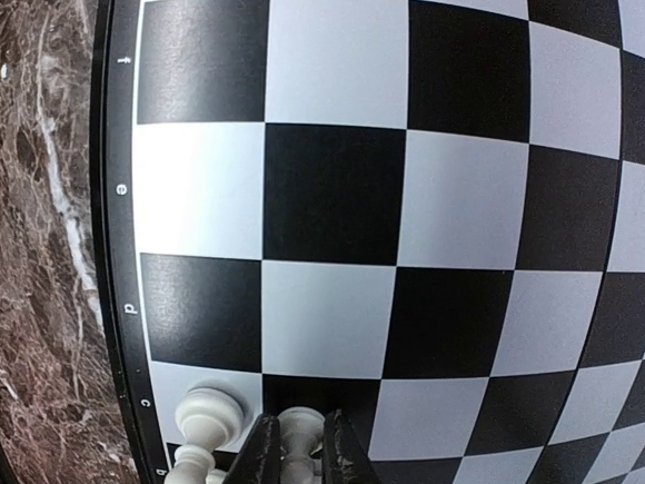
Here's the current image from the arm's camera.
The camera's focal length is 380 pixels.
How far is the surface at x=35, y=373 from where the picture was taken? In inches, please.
4.6 in
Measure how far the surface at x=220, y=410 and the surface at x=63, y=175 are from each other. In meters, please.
0.085 m
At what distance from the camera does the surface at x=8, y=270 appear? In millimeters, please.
106 mm
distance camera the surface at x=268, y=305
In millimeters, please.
91 mm
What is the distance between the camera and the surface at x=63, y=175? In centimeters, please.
9.9 cm
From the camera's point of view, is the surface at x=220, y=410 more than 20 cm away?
no
